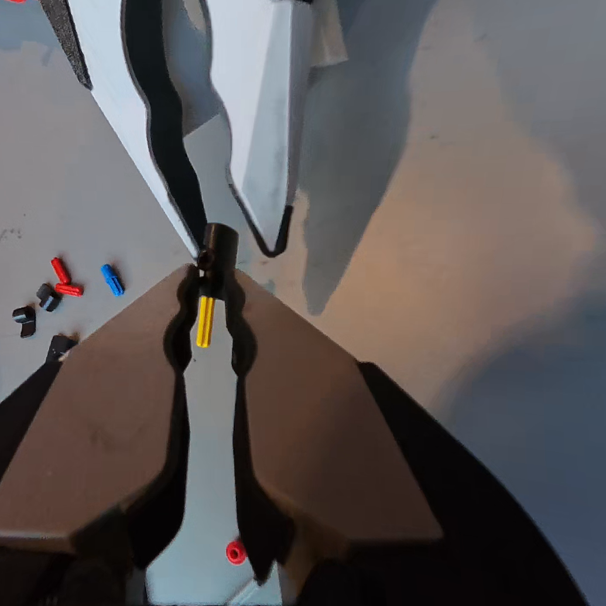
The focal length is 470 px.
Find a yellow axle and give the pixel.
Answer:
(204, 321)

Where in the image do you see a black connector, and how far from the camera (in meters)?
(218, 245), 0.139 meters

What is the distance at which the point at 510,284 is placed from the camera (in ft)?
0.550

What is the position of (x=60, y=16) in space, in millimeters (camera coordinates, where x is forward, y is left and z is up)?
(136, 76, 89)

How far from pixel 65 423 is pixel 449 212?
14.5 centimetres

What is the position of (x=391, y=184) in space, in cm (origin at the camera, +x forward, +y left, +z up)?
(18.4, -3.0, 4.3)

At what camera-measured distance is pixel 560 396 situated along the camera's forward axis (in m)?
0.158

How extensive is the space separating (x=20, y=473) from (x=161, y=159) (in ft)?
0.344

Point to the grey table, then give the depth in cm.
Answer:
(503,303), 16.7 cm

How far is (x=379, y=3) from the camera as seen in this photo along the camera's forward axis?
19.9 cm

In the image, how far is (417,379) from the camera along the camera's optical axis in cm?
16.8

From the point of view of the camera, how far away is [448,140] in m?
0.182

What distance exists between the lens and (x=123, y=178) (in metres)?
0.217

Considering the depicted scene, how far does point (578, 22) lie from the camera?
179mm

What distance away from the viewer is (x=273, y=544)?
7.2cm
